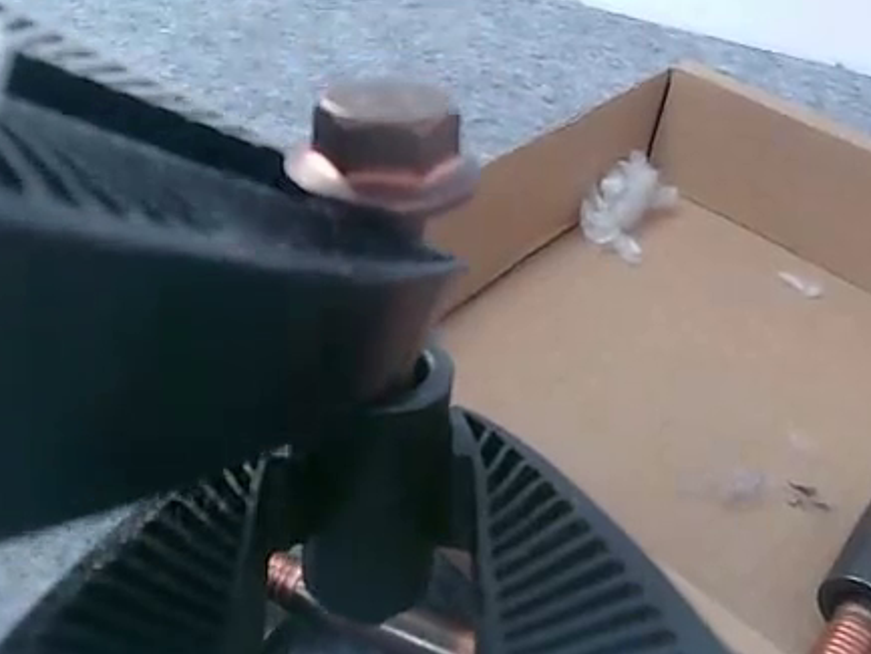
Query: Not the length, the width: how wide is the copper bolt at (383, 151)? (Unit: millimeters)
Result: 17
